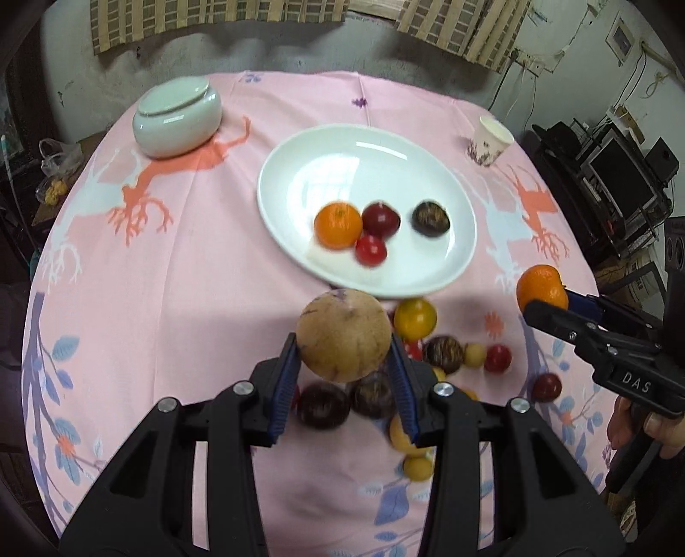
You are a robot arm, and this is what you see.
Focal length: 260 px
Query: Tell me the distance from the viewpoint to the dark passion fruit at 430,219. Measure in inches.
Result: That's 11 inches.
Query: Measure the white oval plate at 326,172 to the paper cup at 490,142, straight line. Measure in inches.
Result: It's about 11 inches.
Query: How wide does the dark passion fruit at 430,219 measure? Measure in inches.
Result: 2 inches or so.
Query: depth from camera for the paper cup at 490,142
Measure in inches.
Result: 14 inches, roughly.
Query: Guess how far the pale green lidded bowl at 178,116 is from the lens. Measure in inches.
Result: That's 9 inches.
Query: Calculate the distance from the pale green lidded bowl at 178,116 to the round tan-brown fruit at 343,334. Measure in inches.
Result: Straight line: 13 inches.
